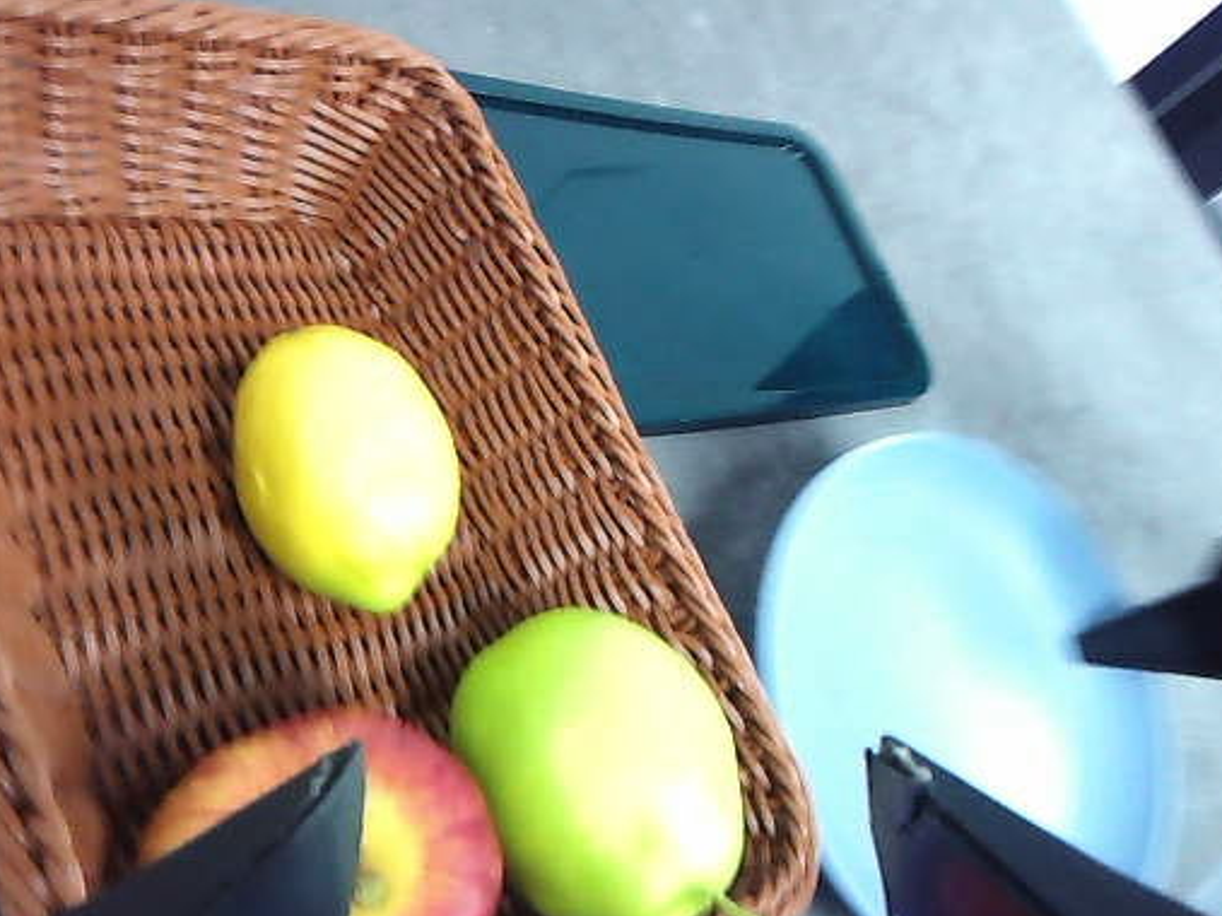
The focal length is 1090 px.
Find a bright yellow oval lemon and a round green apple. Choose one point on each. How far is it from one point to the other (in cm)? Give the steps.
Bright yellow oval lemon: at (343, 466), depth ≈ 27.3 cm
Round green apple: at (603, 774), depth ≈ 25.5 cm
Difference across the image ≈ 9.8 cm
Depth difference = 27.3 − 25.5 = 1.8 cm
Total distance = √(difference across the image² + depth difference²) = √(9.8² + 1.8²) = 10.0 cm
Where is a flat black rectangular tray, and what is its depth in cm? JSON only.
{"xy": [712, 266], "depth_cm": 49.8}
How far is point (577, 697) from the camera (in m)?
0.26
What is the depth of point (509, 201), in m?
0.35
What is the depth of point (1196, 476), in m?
0.71
